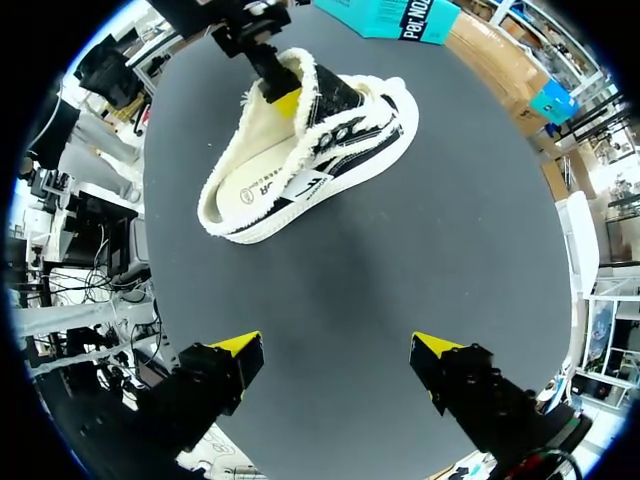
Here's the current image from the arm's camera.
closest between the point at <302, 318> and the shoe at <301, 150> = shoe at <301, 150>
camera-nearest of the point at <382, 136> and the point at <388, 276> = point at <382, 136>
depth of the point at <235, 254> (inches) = 8.1
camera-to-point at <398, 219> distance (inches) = 8.5
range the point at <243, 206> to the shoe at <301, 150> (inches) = 3.1
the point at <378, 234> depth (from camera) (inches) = 8.4
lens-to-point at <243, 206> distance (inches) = 6.8
